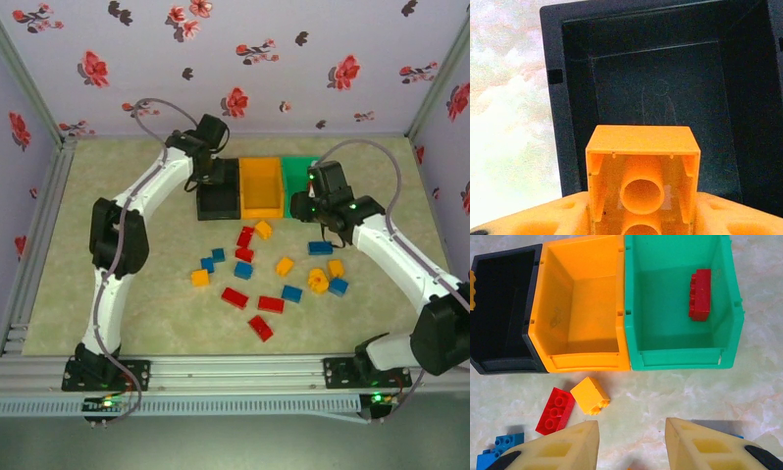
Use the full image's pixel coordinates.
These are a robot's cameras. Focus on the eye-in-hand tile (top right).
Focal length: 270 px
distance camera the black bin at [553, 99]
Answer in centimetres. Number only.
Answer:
12.8
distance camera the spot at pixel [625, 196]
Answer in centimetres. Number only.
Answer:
8.5
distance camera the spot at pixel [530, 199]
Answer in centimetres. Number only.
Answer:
20.9
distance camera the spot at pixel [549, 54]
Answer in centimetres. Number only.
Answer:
12.8
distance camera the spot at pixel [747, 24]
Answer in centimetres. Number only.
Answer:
14.6
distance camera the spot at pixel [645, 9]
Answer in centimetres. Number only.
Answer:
12.6
